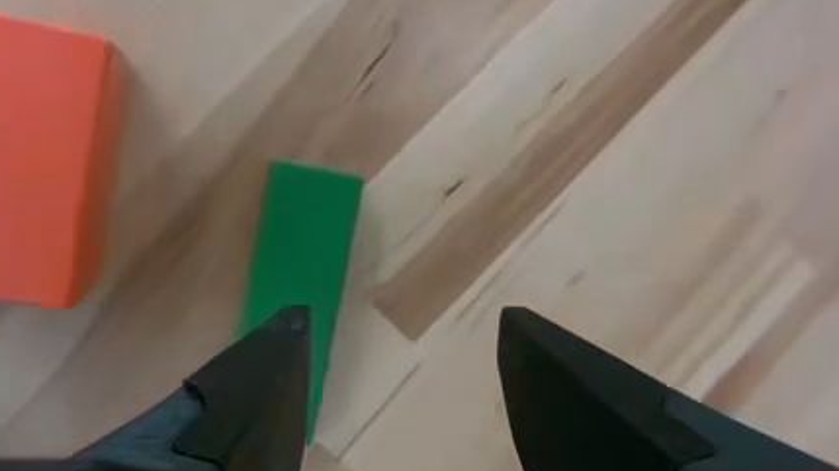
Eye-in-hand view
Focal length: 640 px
Prompt: Suppose the green block @ [311, 196] gets towed away from the salmon block @ [38, 98]. Which side of the green block @ [311, 196] is at the back, left or right?
Response: Left

Prompt: A vertical partition drawn in the image halfway between the salmon block @ [38, 98] and the green block @ [311, 196] splits the picture in two. Which part holds the salmon block @ [38, 98]: left or right?
Response: Left

